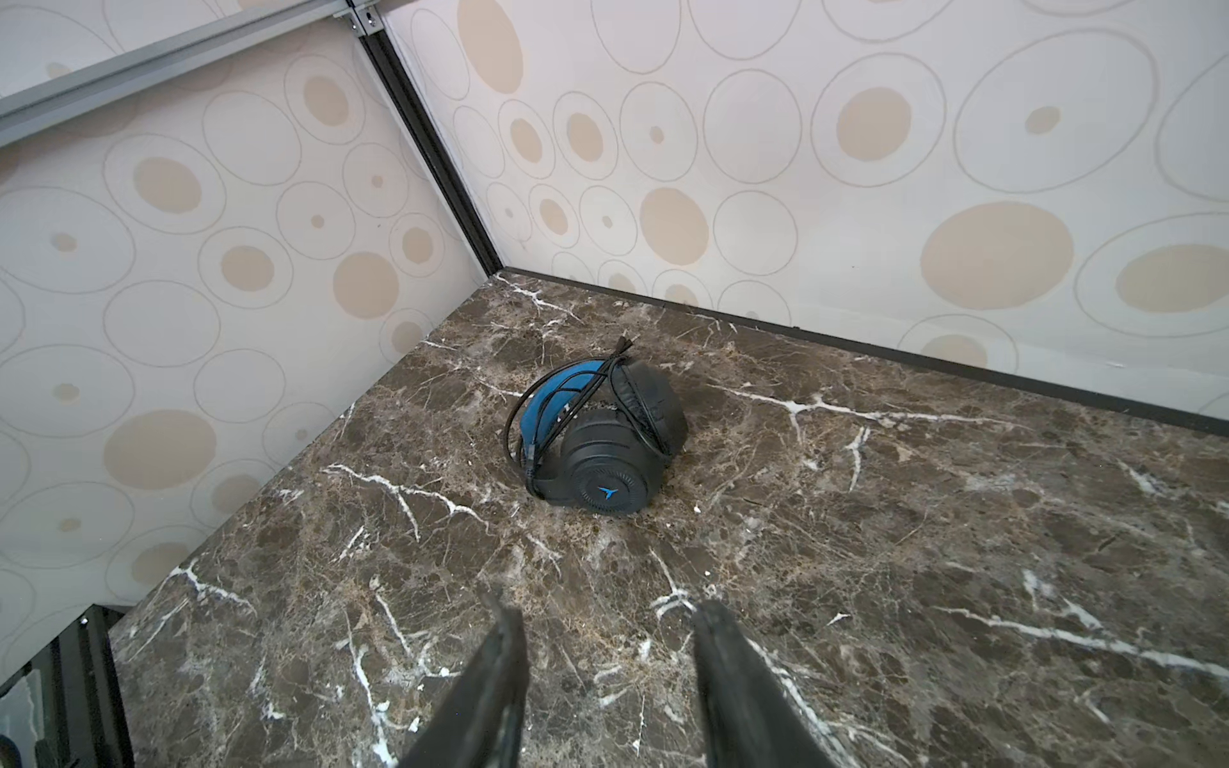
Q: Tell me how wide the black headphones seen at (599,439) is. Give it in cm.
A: Somewhere near 16.4 cm.
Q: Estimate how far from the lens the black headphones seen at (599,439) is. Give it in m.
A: About 0.374 m from the camera.
